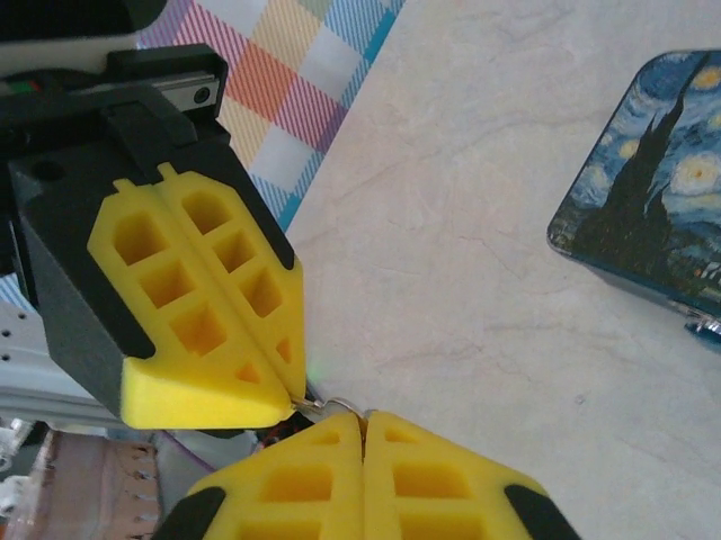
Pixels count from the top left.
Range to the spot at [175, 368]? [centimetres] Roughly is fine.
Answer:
About 9 cm.
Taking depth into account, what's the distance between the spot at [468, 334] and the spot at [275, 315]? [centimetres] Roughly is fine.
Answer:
About 30 cm.
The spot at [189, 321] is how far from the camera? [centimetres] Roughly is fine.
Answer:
Its depth is about 10 cm.
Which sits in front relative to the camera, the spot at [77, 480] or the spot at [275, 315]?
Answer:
It's the spot at [275, 315].
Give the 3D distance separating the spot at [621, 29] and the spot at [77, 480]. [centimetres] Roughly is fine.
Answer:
I get 88 cm.
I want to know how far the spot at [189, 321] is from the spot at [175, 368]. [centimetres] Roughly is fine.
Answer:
About 1 cm, straight-line.
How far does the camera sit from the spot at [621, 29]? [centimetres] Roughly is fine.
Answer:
Looks like 37 cm.
